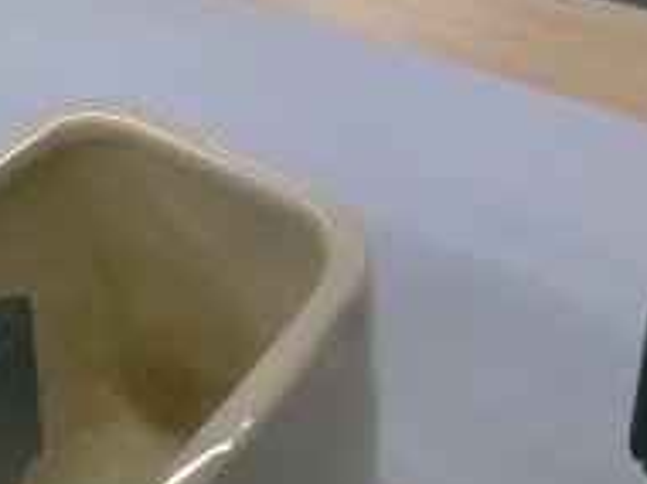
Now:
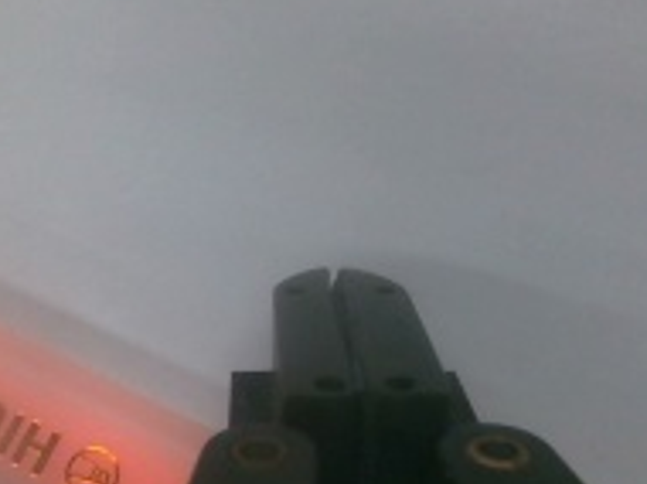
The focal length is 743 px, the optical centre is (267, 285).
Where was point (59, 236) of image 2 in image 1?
out of view
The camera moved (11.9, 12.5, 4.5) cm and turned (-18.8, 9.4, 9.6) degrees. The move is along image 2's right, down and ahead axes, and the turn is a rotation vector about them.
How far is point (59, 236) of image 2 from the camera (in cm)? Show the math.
Match in image 1: out of view, so can't triangulate
Depth by eye ≈ 12.4 cm
